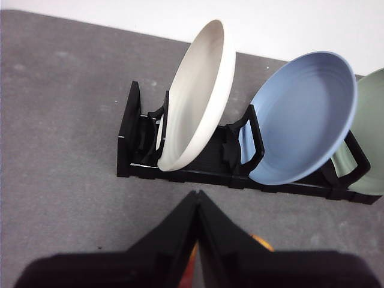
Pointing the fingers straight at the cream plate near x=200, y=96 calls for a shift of 0.005 m to the right and 0.004 m up.
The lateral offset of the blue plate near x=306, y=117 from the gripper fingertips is 0.154 m to the right.
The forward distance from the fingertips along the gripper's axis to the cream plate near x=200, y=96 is 0.257 m.
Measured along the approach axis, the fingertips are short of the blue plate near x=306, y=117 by 0.268 m.
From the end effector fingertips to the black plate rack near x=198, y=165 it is 0.295 m.
